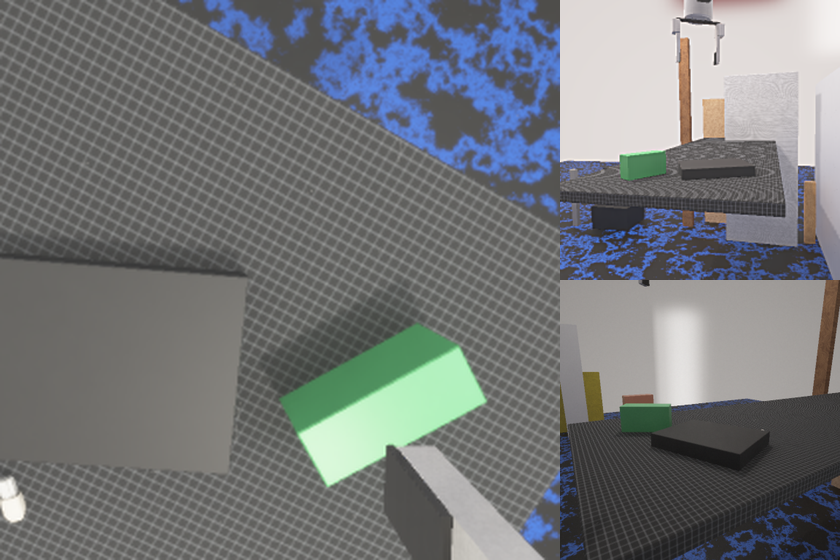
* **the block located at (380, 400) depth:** 42.2 cm
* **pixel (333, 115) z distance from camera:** 45.5 cm
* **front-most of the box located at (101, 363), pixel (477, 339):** the box located at (101, 363)
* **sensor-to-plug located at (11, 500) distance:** 43.9 cm
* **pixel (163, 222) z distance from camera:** 44.3 cm
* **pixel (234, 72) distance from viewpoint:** 43.6 cm
